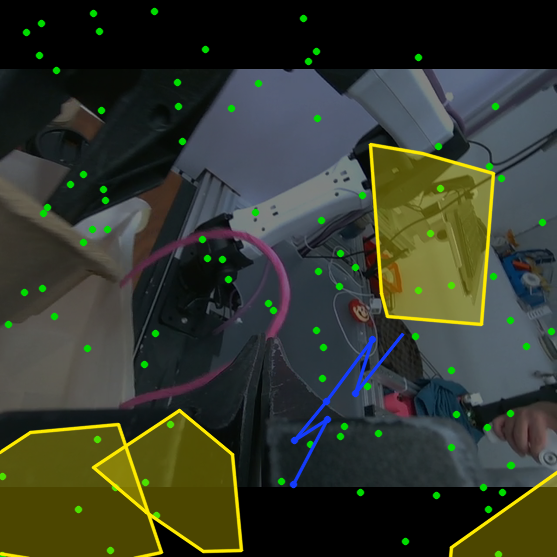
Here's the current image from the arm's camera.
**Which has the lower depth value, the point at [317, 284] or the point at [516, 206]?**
point at [317, 284]

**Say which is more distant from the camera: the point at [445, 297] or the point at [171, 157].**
point at [445, 297]

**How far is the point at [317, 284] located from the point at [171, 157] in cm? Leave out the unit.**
70.6

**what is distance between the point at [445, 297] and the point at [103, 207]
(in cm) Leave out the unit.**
289.8

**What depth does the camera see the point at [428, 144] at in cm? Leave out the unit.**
37.9

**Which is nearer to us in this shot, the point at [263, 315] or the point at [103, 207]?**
point at [103, 207]

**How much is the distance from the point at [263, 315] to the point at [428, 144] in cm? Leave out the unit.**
41.9

